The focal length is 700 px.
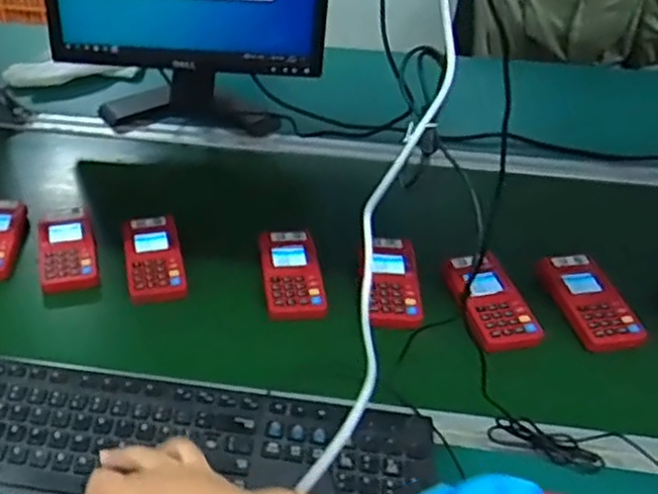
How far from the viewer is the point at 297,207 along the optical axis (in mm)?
923

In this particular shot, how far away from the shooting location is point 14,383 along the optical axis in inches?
23.47

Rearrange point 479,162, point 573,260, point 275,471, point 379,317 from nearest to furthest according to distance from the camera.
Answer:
point 275,471 < point 379,317 < point 573,260 < point 479,162

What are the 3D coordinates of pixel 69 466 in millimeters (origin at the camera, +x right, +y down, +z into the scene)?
(-213, 180, 547)

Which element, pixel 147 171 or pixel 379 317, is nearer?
pixel 379 317

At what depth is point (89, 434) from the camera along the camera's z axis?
0.569 metres

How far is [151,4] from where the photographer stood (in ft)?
2.931

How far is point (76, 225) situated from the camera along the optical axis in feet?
2.539

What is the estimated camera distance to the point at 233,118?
3.260ft

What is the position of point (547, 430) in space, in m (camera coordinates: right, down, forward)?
(0.184, 0.157, 0.621)

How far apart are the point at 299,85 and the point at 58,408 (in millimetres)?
554

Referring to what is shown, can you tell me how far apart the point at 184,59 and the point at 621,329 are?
0.625 meters

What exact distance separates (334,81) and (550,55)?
70.1cm

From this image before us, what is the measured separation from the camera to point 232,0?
2.923 feet

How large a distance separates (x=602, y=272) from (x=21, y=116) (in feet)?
2.557

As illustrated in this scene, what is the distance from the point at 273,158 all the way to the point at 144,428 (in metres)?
0.439

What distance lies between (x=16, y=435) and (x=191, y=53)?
1.855 feet

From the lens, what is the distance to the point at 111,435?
0.571 meters

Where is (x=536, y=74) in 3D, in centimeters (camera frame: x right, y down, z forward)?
(36.4, -30.8, 130.4)

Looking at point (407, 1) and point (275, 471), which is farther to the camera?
point (407, 1)

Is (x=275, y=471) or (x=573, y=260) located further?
(x=573, y=260)

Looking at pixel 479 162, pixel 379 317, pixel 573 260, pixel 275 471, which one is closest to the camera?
pixel 275 471

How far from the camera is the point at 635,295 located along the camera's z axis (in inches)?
29.92
